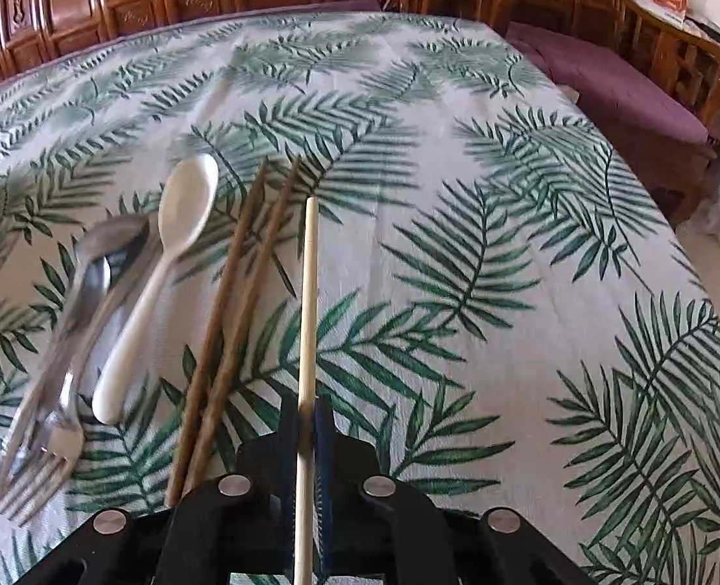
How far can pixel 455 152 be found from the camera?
255 mm

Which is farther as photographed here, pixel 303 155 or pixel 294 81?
pixel 294 81

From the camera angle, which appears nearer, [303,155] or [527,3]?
[303,155]

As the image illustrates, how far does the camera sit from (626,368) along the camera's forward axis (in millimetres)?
161

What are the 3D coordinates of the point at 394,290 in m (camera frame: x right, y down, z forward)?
(0.016, -0.001, 0.182)

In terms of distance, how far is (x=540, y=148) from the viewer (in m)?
0.267

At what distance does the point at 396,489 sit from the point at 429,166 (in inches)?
8.19

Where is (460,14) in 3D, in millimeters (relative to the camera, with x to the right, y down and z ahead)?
(207, -518, 603)

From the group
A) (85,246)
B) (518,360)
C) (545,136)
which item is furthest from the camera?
(545,136)

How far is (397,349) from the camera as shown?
0.538 ft

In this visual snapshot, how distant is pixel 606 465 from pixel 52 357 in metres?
0.257

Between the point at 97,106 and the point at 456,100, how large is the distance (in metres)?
0.356

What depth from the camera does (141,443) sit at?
131mm

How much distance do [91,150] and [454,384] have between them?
12.60 inches

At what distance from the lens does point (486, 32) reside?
47.6cm

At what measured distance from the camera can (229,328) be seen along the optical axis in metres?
0.166

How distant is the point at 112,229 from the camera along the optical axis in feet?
0.648

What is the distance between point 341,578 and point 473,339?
0.109m

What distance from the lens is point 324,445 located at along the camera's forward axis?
0.094 meters

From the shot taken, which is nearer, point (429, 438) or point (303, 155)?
point (429, 438)

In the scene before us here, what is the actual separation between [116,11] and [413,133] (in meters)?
1.263

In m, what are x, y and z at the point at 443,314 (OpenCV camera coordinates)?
(0.037, 0.010, 0.175)

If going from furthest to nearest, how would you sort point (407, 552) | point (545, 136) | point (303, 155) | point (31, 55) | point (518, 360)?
point (31, 55)
point (545, 136)
point (303, 155)
point (518, 360)
point (407, 552)
